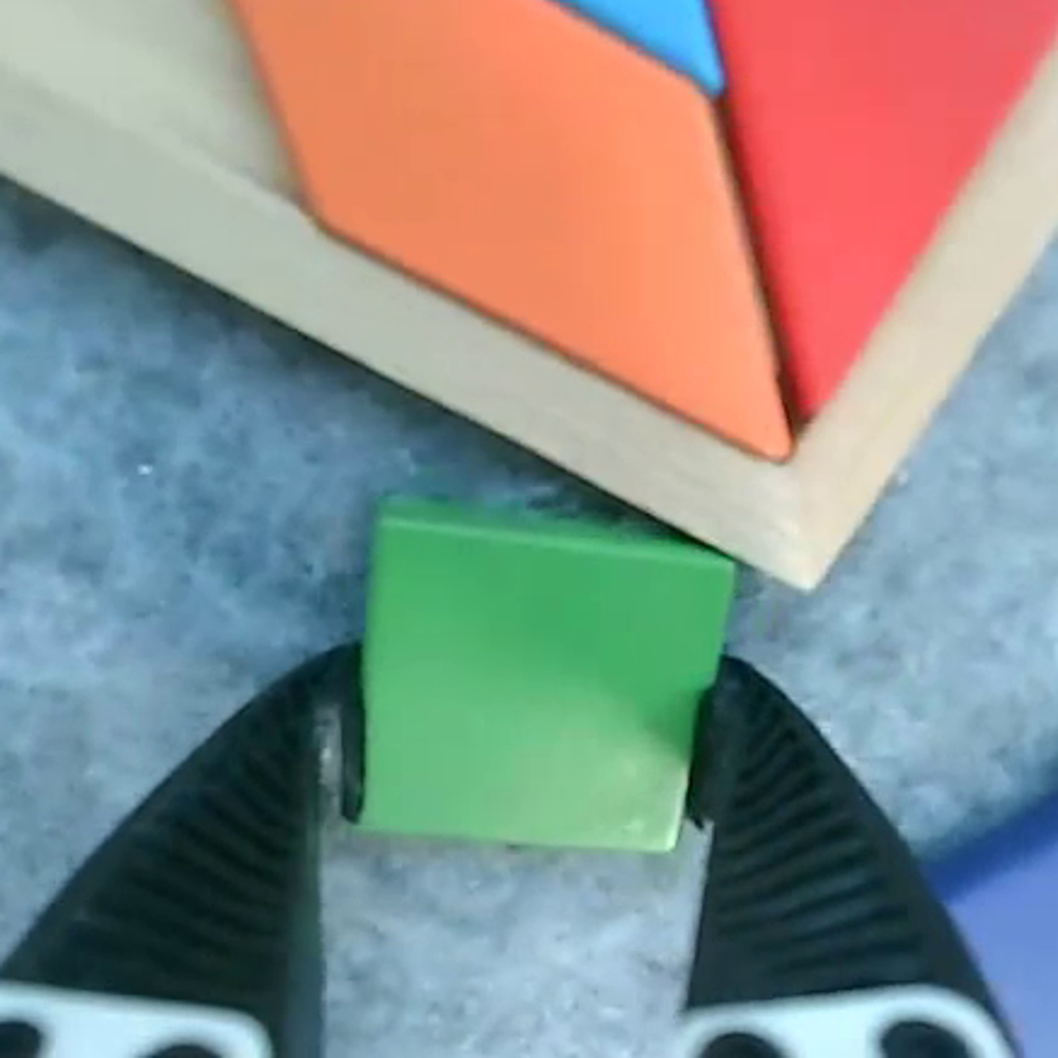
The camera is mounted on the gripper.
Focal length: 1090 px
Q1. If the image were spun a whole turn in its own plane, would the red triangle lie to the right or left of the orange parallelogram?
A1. Right

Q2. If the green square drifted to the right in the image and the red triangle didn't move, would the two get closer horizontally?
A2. Yes

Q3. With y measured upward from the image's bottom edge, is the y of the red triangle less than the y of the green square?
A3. No

